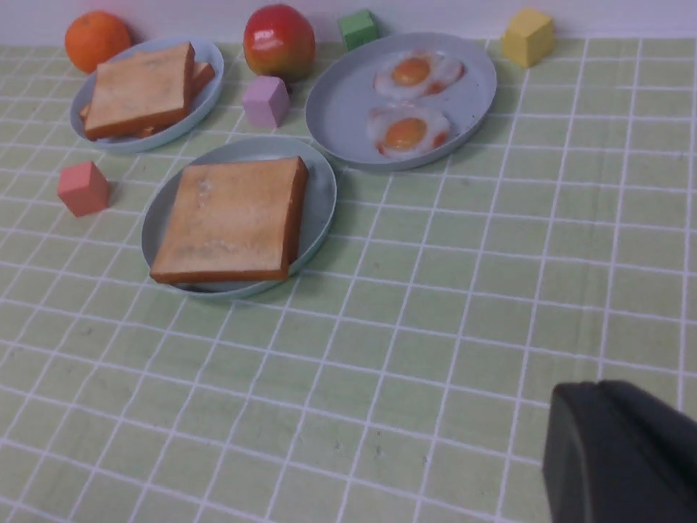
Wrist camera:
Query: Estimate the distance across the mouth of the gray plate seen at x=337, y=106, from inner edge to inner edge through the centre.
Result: 17.7 cm
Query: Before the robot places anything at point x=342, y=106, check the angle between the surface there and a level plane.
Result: 4 degrees
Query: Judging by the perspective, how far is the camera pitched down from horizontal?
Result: 50 degrees
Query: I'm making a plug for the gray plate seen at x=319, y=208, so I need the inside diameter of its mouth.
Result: 17.4 cm
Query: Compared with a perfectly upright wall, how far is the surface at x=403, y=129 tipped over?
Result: 84 degrees
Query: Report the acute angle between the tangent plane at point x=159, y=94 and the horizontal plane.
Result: 2 degrees
